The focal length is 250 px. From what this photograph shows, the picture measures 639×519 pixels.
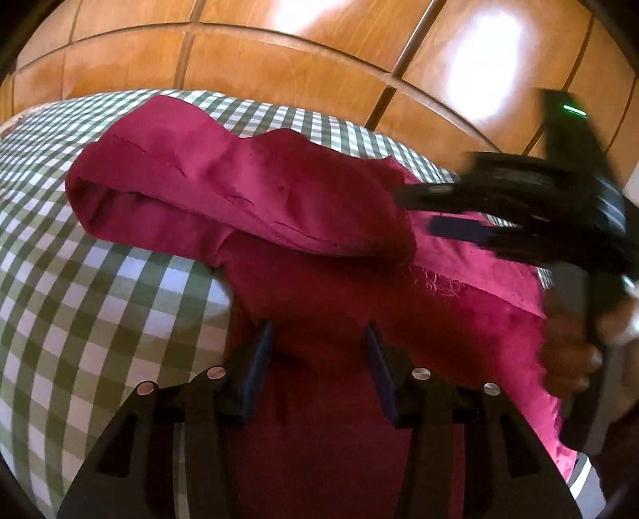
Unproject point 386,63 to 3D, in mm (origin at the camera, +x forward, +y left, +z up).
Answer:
(328, -130, 388)

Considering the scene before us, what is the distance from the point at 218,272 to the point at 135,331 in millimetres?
60

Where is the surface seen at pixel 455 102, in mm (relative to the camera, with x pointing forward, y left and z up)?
(372, -292, 355)

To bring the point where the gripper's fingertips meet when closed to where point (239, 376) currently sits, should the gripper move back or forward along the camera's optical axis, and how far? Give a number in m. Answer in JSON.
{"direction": "back", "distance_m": 0.053}

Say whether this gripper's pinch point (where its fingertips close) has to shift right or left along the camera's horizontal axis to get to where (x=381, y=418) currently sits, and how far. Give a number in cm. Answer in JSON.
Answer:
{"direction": "right", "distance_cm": 3.2}

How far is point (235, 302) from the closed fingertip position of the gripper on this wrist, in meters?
0.048

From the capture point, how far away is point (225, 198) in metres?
0.131

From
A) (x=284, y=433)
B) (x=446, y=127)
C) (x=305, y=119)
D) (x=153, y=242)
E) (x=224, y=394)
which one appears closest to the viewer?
(x=224, y=394)

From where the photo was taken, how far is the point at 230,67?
321 mm

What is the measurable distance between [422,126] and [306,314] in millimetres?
499

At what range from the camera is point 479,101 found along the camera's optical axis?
14.05 inches

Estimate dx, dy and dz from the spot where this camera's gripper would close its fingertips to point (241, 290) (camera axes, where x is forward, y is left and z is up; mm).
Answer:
(1, 42, 24)

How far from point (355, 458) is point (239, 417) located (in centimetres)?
6.5

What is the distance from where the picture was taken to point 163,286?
117 millimetres

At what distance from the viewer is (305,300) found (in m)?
0.135

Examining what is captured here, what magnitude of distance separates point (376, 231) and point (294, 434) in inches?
5.26

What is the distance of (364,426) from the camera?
0.329 feet

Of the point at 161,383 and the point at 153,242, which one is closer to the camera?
the point at 161,383

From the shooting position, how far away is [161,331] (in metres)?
0.103

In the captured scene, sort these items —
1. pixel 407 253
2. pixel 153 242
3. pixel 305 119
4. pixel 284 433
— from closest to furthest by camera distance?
pixel 284 433
pixel 153 242
pixel 407 253
pixel 305 119

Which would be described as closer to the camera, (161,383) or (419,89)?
(161,383)

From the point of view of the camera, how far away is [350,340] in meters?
0.128

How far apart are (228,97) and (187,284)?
36.8cm

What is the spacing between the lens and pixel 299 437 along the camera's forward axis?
92 millimetres

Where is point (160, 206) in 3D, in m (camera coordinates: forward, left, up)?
(0.128, 0.098, 0.040)

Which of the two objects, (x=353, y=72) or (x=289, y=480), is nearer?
(x=289, y=480)

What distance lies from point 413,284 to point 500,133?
559 mm
